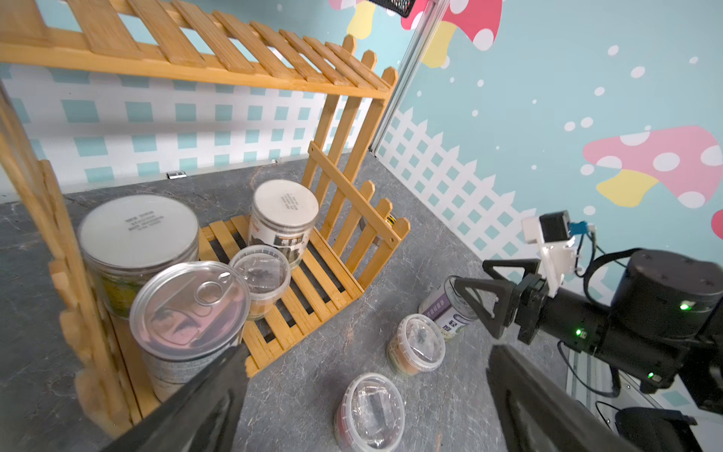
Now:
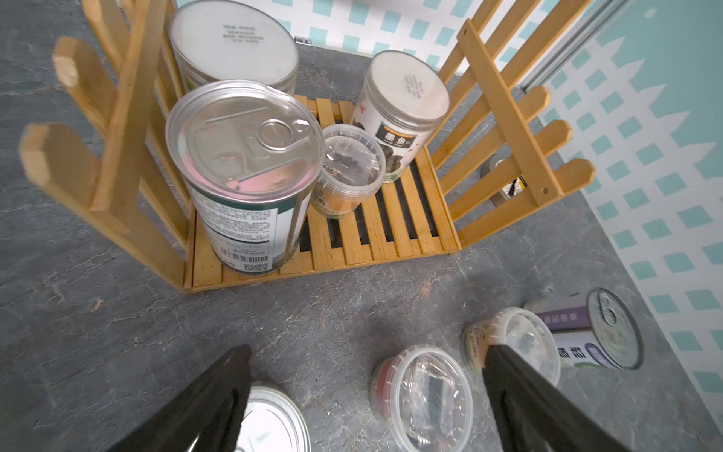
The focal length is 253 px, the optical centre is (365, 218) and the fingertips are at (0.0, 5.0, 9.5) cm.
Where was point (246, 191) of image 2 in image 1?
[206, 343]
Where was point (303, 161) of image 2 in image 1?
[236, 301]
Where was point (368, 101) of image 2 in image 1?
[260, 223]
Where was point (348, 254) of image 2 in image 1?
[281, 341]
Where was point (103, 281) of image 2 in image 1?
out of view
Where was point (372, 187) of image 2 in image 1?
[285, 284]
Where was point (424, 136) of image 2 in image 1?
[309, 231]
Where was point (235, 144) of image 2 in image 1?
[183, 314]
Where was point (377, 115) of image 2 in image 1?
[270, 232]
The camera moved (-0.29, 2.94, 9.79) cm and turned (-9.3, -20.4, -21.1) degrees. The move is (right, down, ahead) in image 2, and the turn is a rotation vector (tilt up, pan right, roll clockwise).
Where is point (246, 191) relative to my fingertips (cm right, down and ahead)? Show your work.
In image 1: (206, 343)
Lens distortion: small, but non-square pixels can throw off triangulation
Depth ~ 11.8 cm
Right of the camera = (x - centre x) * depth / focal length = (246 - 365) * 11.8 / 253 = -5.6 cm
Down from the camera = (y - centre y) * depth / focal length = (191 - 218) * 11.8 / 253 = -1.3 cm
From the fingertips = (right, down, depth) - fingertips = (-5.6, -1.3, 11.8) - (0.0, 5.0, 9.5) = (-5.6, -6.3, 2.3) cm
Is that point where the fingertips would close? no
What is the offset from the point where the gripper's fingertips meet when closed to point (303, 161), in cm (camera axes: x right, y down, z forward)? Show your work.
In image 1: (236, 301)
Lens distortion: small, but non-square pixels can throw off triangulation
Depth ~ 14.0 cm
Right of the camera ~ -3.4 cm
Down from the camera ~ -3.0 cm
From the fingertips = (right, down, depth) - fingertips = (-3.4, -3.0, 14.0) - (0.0, 5.0, 9.5) = (-3.4, -8.0, 4.5) cm
Is that point where the fingertips would close? no
